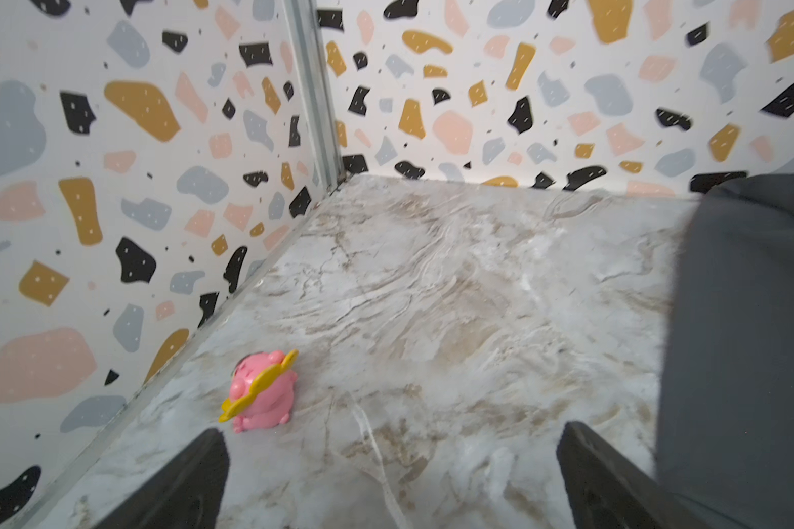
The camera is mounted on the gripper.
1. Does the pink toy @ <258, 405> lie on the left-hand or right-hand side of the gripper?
left
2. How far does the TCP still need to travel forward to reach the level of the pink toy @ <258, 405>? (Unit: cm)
approximately 8.3 cm
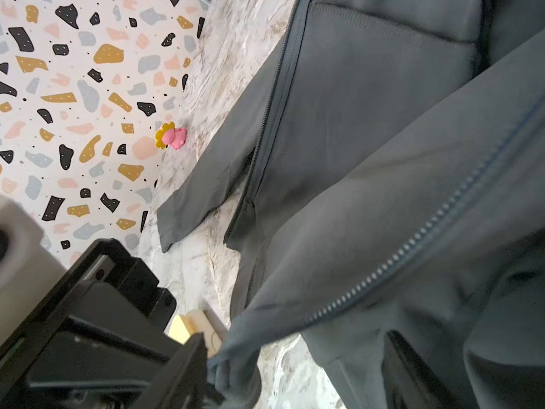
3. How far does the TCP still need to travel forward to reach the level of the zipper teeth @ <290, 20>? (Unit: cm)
approximately 20.8 cm
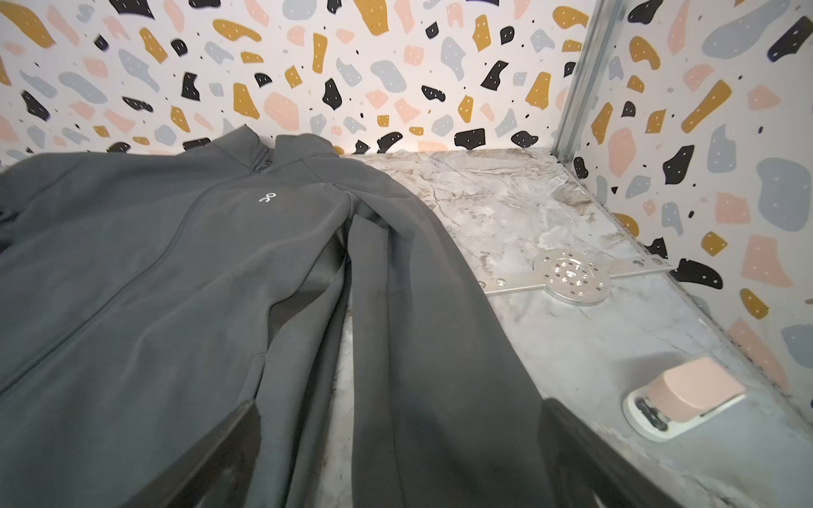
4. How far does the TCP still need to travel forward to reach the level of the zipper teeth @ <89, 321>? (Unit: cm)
approximately 13.6 cm
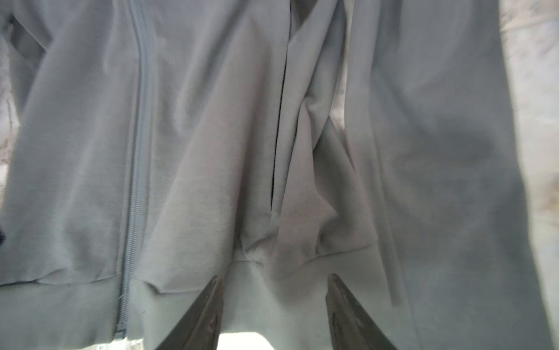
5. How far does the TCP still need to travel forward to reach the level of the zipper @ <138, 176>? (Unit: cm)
approximately 8.3 cm
